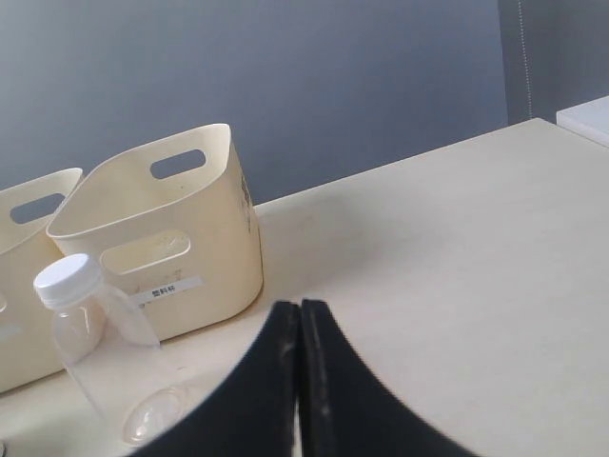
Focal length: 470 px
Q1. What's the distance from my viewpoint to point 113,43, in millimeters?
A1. Its depth is about 827 millimeters.

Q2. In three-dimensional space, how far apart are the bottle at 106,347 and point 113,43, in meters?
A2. About 0.658 meters apart.

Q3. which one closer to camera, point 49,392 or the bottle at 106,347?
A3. The bottle at 106,347 is the nearer one.

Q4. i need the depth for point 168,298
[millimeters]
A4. 452 millimeters.

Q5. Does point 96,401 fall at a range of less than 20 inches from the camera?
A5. Yes

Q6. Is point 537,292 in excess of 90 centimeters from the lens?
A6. No

